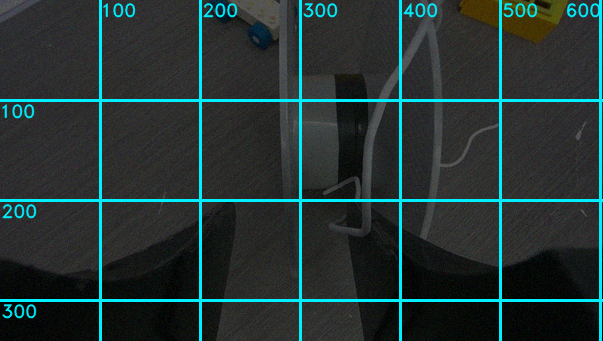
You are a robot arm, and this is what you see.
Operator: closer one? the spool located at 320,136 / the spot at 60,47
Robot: spool located at 320,136
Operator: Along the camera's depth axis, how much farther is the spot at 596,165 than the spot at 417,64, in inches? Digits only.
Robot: 6.9
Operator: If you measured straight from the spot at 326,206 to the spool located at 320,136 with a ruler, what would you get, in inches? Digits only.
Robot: 5.6
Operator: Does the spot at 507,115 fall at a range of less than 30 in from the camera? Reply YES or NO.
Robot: YES
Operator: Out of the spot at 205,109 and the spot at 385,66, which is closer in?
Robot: spot at 385,66
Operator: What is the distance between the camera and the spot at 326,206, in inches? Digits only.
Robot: 12.1
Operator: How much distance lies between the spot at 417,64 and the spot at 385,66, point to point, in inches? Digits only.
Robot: 2.3
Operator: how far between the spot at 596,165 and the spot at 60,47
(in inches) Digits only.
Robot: 24.3
